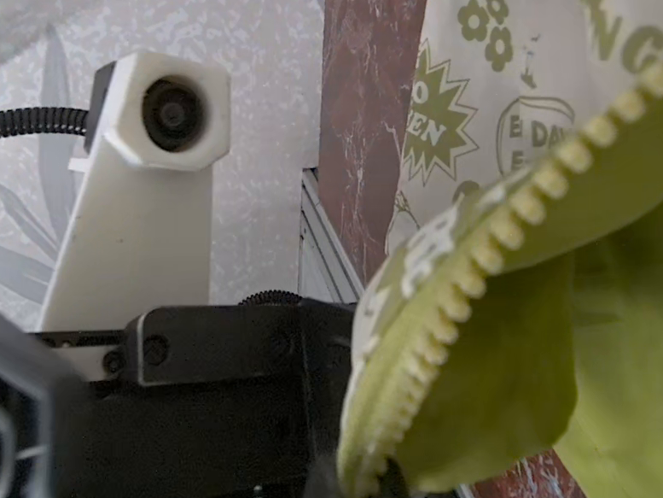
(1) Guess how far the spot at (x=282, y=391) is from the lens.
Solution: 18.4 centimetres
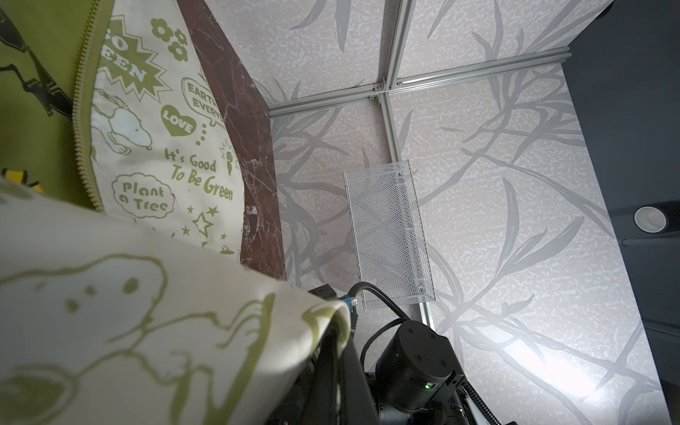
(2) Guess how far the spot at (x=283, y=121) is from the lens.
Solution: 79.9 centimetres
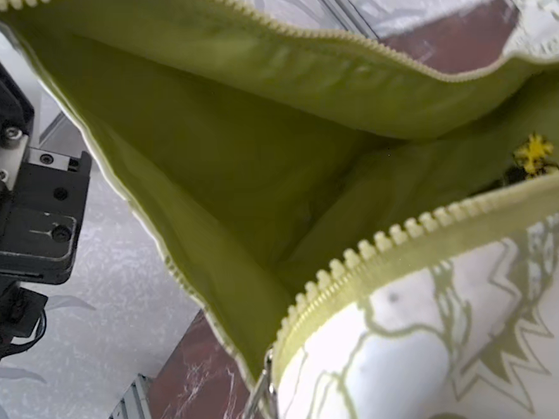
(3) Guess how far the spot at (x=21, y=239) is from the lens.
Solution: 16.9 centimetres
